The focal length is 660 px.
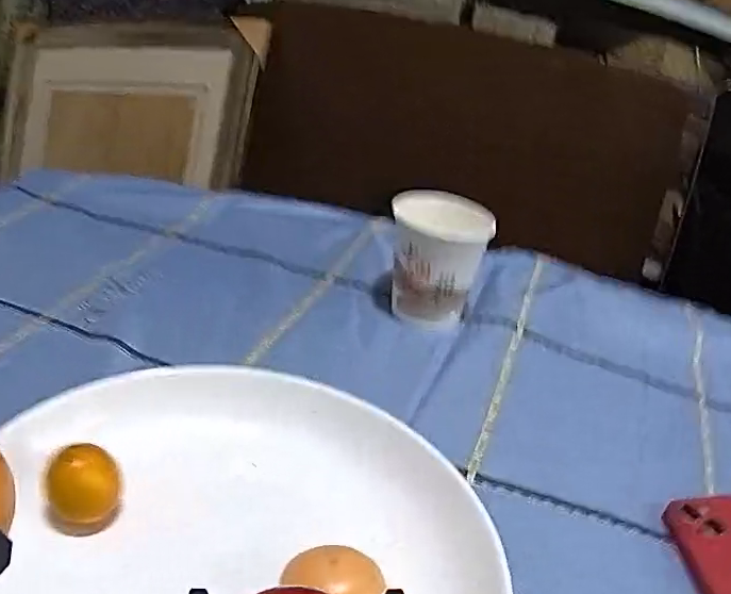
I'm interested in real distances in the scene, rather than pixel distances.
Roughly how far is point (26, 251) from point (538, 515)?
45.8 centimetres

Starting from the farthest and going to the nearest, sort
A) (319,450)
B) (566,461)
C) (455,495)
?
(566,461) → (319,450) → (455,495)

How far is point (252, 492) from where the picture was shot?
1.025 feet

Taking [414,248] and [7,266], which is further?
[7,266]

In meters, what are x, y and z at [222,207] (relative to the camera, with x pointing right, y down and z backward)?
(-0.135, -0.090, -0.622)

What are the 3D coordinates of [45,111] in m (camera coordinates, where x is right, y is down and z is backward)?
(-0.727, -0.473, -1.378)

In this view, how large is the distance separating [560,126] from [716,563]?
100.6 centimetres

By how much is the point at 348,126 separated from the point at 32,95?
763mm

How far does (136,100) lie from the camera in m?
1.323

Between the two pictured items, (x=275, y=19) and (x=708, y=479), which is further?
(x=275, y=19)

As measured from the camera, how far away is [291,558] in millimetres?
256

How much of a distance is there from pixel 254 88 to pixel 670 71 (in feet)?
2.707

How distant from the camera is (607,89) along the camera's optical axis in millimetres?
1134

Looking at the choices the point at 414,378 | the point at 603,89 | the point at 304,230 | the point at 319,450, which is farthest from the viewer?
the point at 603,89

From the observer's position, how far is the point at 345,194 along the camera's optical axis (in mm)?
1331

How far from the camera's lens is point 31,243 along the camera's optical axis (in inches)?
20.93

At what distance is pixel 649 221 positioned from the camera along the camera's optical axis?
1.191m

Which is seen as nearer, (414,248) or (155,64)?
(414,248)

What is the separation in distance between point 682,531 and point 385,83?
107.8cm

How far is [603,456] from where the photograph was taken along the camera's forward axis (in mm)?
388

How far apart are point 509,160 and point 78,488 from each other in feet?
3.630

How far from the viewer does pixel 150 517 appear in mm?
288

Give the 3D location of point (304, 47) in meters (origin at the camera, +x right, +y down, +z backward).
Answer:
(-0.110, -0.512, -1.263)
